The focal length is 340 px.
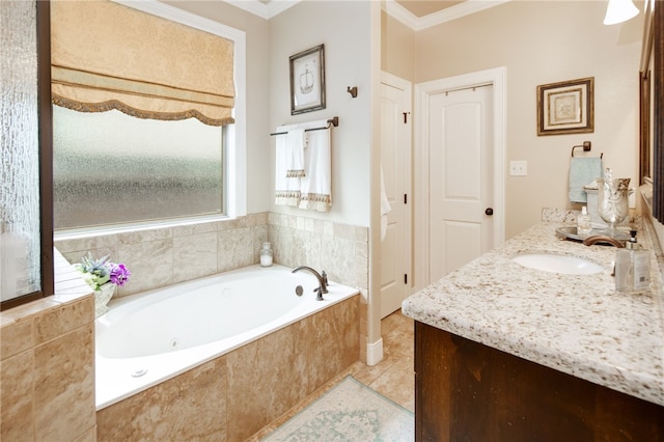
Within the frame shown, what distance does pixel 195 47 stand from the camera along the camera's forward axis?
2439 millimetres

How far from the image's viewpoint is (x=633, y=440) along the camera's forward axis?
562mm

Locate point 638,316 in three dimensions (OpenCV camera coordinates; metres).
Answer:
(0.67, 0.21, 0.75)

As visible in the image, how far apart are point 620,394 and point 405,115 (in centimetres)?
292

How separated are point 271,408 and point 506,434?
1.37 meters

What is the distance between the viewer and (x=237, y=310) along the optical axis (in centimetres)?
250

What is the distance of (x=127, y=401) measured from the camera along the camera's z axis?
4.13 ft

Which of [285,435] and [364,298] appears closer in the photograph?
[285,435]

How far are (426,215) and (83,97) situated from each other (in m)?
2.79

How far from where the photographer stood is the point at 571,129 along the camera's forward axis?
2449 millimetres

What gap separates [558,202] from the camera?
99.8 inches

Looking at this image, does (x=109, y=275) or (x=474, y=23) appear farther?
(x=474, y=23)

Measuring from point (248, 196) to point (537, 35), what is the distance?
2.54m

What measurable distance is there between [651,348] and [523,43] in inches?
107

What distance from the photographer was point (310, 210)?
263 centimetres

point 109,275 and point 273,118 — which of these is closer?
point 109,275

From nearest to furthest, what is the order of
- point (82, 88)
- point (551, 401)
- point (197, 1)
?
point (551, 401)
point (82, 88)
point (197, 1)

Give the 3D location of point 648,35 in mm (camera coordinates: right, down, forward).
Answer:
(1347, -787, 1456)

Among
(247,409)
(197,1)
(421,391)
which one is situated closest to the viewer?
(421,391)

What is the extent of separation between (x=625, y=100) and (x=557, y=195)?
0.71m

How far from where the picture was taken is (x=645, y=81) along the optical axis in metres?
1.82

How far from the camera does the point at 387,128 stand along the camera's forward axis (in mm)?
3012

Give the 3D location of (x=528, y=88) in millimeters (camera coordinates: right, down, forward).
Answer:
(1510, -1016, 2631)
